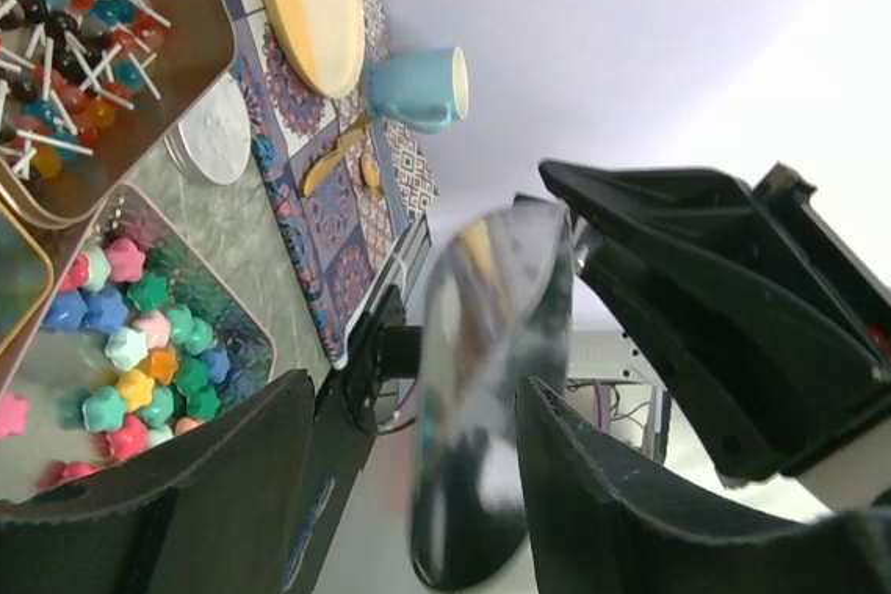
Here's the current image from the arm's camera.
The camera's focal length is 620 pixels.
Verify: TCP axis passes within 0.5 inches of the shiny steel scoop at pixel (500, 282). Return a boolean.
Answer:
false
How far forward along the approach axis does the shiny steel scoop at pixel (500, 282) sit relative to the gripper's fingertips (inches)? Leave out the unit.
Answer:
0.9
